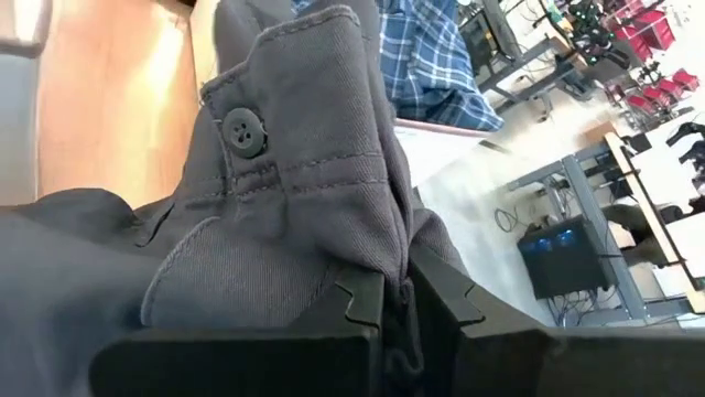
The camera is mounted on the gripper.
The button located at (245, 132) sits 4.2 in from the camera.
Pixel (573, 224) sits 106.7 in from the camera.
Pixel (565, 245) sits 107.0 in from the camera.
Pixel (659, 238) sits 98.1 in from the camera.
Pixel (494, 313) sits 2.5 in from the camera.
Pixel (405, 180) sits 4.0 in from the camera.
